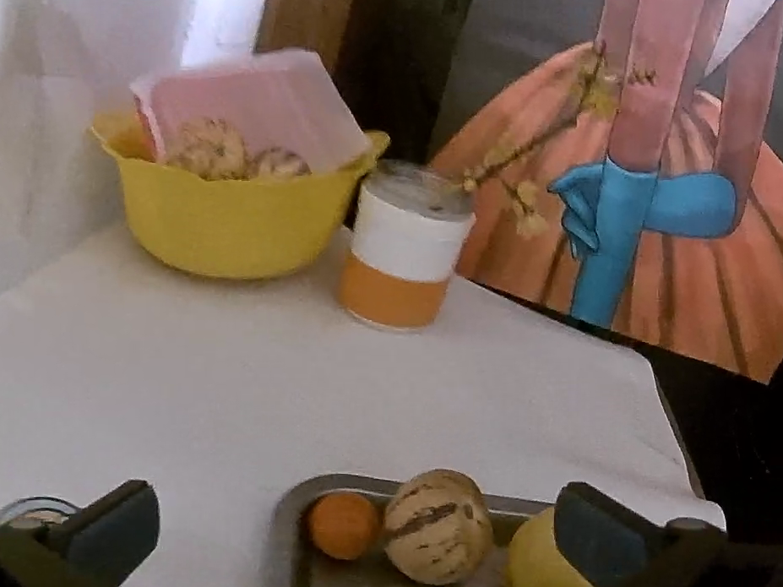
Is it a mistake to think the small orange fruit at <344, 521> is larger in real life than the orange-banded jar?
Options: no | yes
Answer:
yes
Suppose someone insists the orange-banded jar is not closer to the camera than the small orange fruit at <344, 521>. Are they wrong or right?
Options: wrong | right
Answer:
right
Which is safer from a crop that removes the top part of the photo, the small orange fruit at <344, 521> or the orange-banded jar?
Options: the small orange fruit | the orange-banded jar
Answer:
the small orange fruit
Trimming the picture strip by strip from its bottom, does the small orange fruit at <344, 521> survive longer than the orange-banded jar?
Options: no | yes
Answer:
no
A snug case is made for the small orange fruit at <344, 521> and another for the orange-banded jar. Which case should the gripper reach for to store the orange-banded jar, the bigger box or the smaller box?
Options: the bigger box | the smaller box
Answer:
the bigger box
